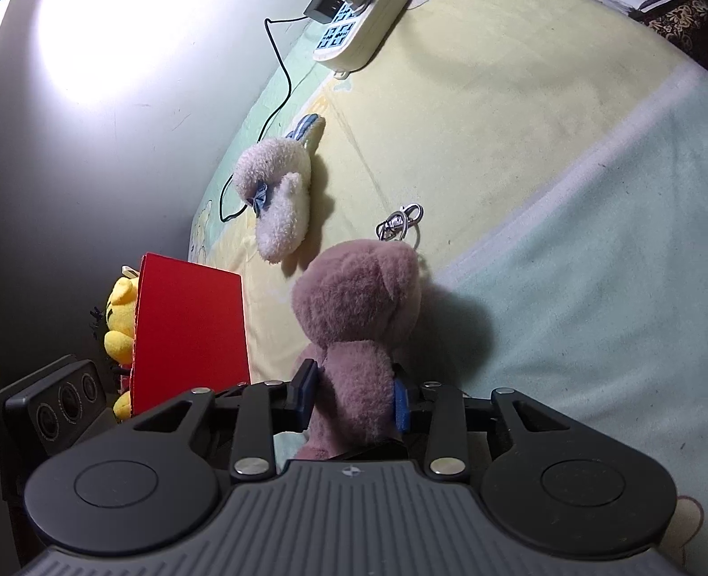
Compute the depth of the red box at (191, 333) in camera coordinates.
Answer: 32.5 cm
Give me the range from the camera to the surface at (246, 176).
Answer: 28.1 cm
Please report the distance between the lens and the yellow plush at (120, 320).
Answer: 28.7 cm
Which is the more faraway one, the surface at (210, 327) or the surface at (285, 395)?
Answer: the surface at (210, 327)
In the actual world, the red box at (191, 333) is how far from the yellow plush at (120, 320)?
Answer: 8.2 cm
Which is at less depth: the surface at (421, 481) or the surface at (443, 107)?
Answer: the surface at (421, 481)
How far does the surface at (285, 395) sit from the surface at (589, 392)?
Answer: 11.8 cm
